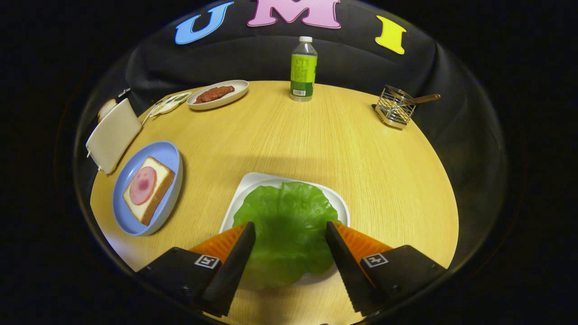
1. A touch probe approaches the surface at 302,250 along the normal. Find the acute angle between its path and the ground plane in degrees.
around 89°
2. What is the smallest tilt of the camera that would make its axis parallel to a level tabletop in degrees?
around 53°
